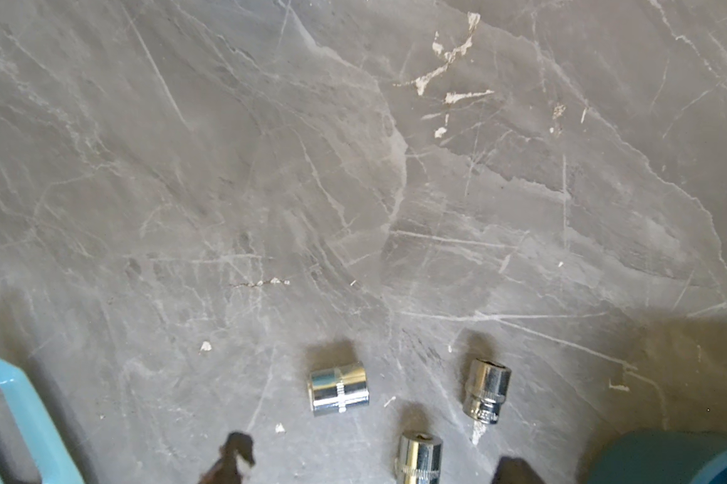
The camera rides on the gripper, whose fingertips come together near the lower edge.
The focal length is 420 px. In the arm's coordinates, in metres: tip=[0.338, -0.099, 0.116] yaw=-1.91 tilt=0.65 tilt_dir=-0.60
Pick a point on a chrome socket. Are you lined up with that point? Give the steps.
Chrome socket: pixel (338, 389)
Going straight down, the gripper lands at: (324, 403)
Gap right in the image ≈ 0.006 m
Gap up in the image ≈ 0.005 m
Image right, in the arm's axes = (cos(yaw), sin(yaw)) = (cos(-1.91), sin(-1.91)) = (-0.333, -0.943)
Image up, in the arm's axes = (-sin(yaw), cos(yaw)) = (0.943, -0.333)
Move = gap right × image right + gap up × image up = 0.006 × (-0.333, -0.943) + 0.005 × (0.943, -0.333) = (0.003, -0.007) m
Goal = tip + move = (0.338, -0.099) + (0.003, -0.007) = (0.341, -0.106) m
Length of the move = √(0.003² + (-0.007)²) = 0.008 m
Lined up (within 0.02 m)? 0.008 < 0.02, so yes
